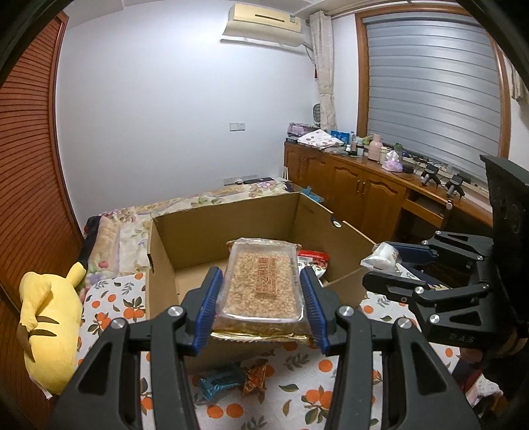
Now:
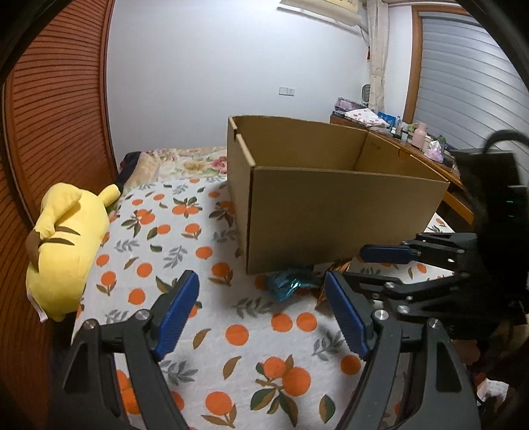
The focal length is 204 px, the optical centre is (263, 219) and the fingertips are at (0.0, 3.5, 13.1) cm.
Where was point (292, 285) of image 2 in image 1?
[215, 389]
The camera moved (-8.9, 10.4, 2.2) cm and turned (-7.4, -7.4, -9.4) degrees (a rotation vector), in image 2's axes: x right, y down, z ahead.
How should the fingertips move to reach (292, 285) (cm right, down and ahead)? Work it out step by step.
In image 1: (215, 389)
Lens distortion: too large to triangulate
Depth: about 18.4 cm
Right of the camera: about 2.8 cm
Down from the camera: about 6.2 cm
From the fingertips = (right, down, depth) - fingertips = (2.8, 6.2, 18.4) - (0.0, 3.5, 13.1) = (2.8, 2.7, 5.3) cm
If I closed now, would that point be between the fingertips? no
